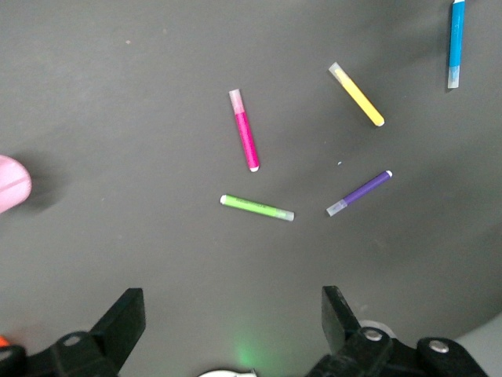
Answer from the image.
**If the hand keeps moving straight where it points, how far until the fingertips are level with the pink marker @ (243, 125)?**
About 13.2 inches, forward only.

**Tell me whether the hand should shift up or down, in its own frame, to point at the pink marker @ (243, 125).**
Move the gripper up.

